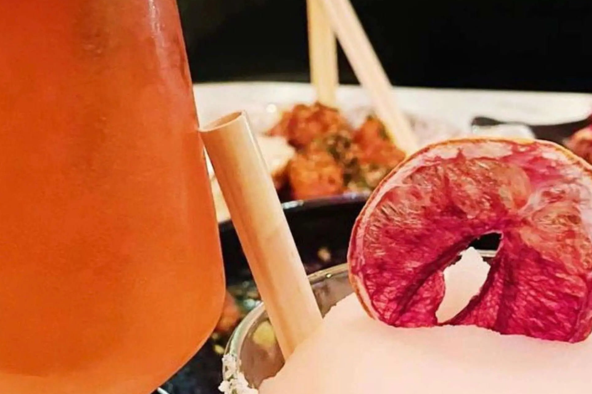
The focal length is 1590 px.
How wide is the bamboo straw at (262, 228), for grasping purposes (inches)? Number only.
0.4
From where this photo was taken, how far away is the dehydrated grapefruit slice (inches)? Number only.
12.6
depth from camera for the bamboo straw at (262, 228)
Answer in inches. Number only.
13.1
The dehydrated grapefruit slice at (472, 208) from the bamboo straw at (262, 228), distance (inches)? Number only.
1.7
